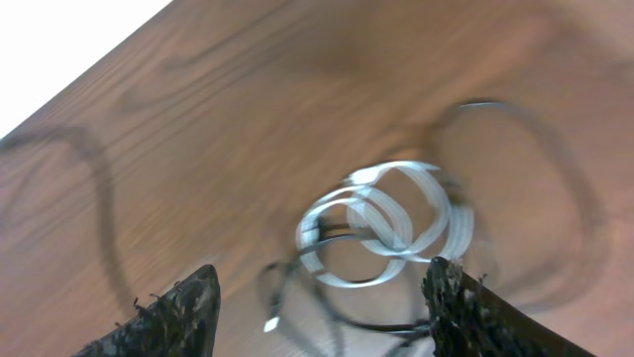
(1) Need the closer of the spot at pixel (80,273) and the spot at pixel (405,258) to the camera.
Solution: The spot at pixel (405,258).
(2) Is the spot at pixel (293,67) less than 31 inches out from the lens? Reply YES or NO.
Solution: YES.
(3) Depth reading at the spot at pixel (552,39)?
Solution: Approximately 13.5 inches.
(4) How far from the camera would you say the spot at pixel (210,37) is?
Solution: Approximately 16.1 inches.
